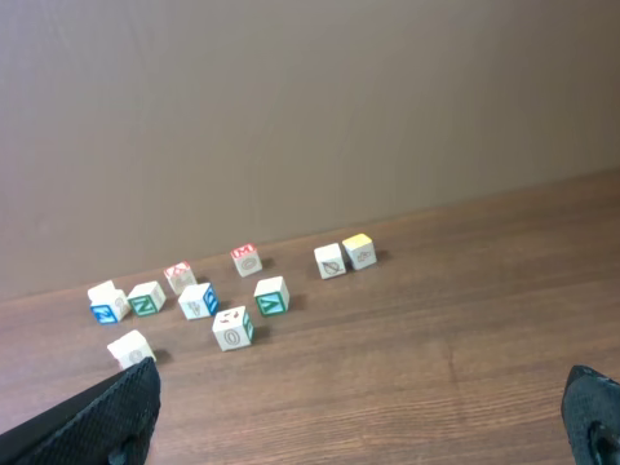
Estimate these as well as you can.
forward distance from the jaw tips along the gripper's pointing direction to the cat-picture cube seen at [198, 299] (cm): 33
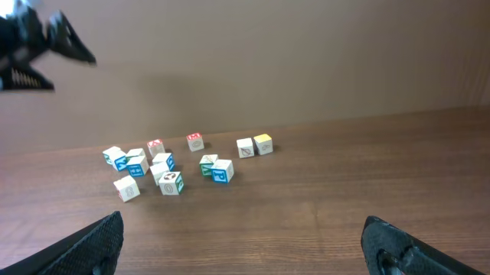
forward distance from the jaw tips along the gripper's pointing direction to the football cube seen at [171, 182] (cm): 27
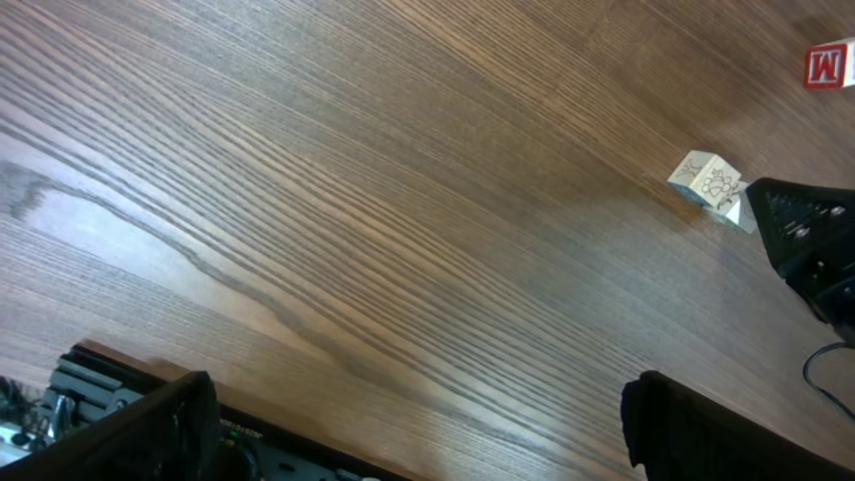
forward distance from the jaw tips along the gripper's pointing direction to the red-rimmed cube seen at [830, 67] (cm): 27
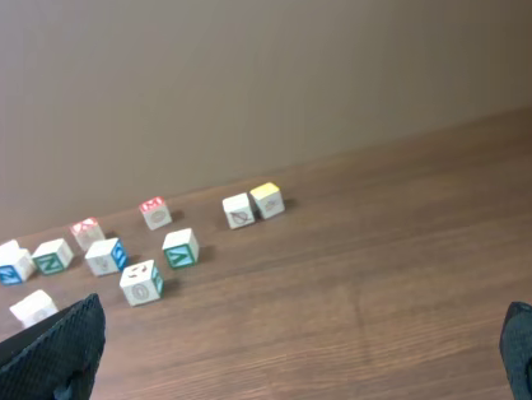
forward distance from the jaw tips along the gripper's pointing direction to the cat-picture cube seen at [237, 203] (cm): 37
